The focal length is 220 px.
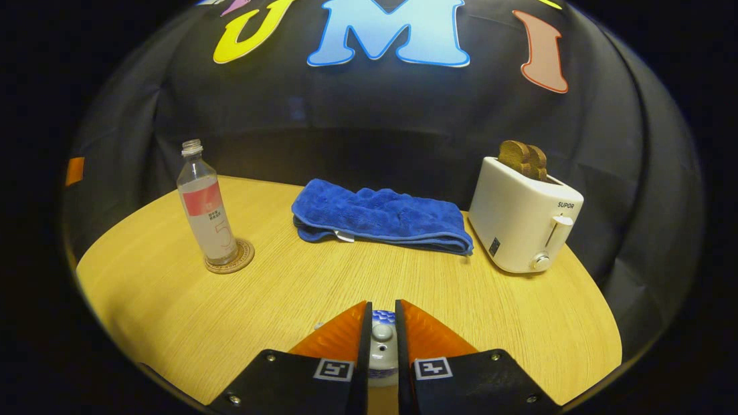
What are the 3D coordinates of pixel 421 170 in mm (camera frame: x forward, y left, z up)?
(470, -119, 95)

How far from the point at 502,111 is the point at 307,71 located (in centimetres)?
46.3

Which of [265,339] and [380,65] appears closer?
[265,339]

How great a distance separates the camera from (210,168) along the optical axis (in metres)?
0.225

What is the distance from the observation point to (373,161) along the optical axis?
1.591 feet

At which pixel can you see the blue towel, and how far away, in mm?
(381, 219), 372 mm

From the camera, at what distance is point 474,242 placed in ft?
1.213

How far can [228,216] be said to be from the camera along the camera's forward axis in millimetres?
404

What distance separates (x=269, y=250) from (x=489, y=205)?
1.283 ft

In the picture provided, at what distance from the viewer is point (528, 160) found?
0.891 ft

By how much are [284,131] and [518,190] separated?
533mm

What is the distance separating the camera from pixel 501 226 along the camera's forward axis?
0.954ft

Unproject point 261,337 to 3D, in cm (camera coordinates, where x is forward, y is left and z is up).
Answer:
(16.6, 11.7, -15.4)

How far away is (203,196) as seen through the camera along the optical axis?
21.4 cm

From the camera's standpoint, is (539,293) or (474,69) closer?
(539,293)

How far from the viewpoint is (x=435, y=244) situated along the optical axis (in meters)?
0.337

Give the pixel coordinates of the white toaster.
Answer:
[522, 224]

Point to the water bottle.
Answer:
(207,207)

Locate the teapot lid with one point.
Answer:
(381, 349)

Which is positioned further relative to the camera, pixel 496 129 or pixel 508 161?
pixel 496 129

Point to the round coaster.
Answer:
(243, 254)

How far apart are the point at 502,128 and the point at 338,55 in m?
0.420
